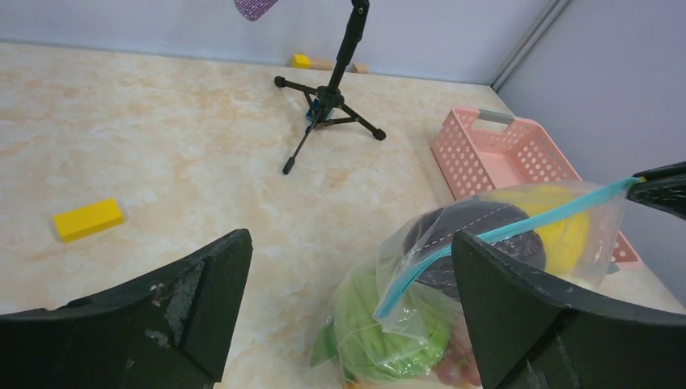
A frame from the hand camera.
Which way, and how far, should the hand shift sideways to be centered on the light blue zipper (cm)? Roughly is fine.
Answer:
The left/right displacement of the light blue zipper relative to the tool tip is 18 cm right.
